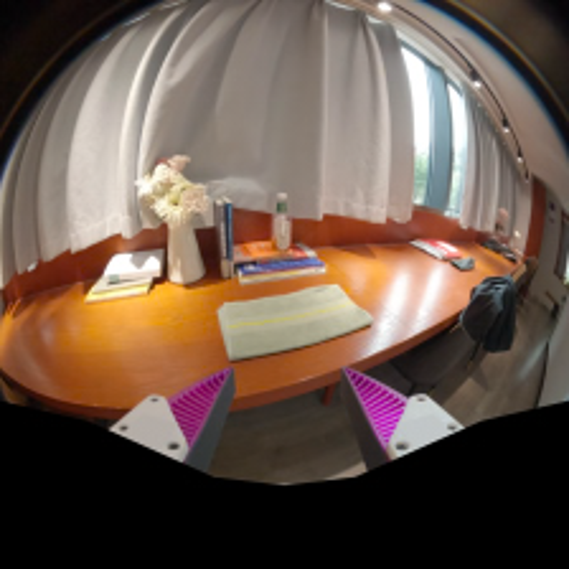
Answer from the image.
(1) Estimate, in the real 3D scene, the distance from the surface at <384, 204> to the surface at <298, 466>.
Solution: 120.0 centimeters
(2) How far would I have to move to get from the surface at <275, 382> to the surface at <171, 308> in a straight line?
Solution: 35.9 centimeters
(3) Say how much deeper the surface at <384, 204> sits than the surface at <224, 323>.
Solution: 26.7 centimeters
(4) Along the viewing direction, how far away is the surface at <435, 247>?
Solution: 105.0 centimeters
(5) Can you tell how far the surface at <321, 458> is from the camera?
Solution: 79.1 centimeters
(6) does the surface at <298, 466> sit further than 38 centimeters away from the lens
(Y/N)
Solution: Y
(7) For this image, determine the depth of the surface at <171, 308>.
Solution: 55.0 centimeters
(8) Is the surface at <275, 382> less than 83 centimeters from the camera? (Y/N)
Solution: Y
